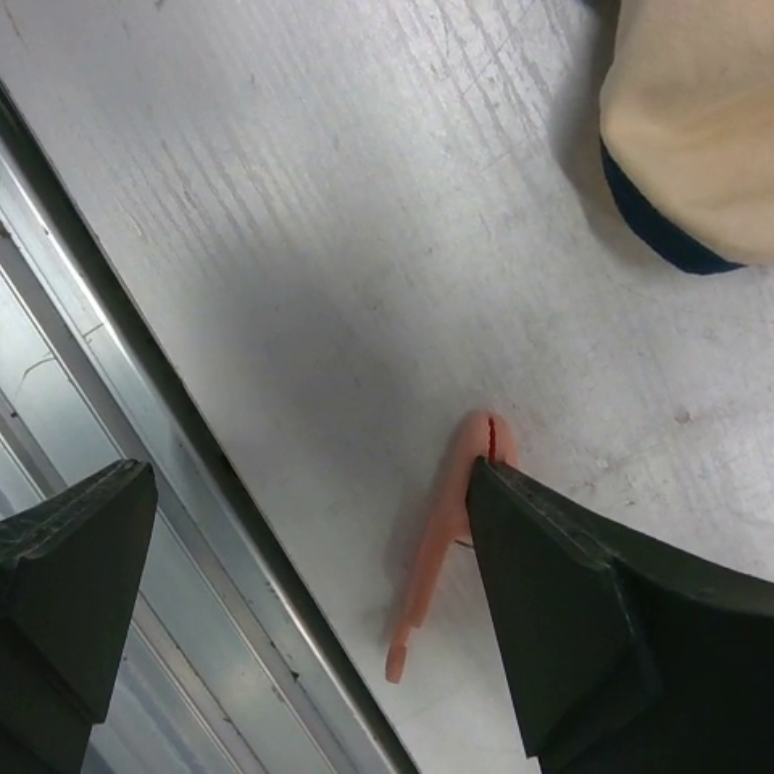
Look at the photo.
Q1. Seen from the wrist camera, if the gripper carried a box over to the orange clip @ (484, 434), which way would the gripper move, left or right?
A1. right

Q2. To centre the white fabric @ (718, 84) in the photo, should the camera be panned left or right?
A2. right

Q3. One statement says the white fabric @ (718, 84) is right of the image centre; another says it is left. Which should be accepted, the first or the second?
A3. the first

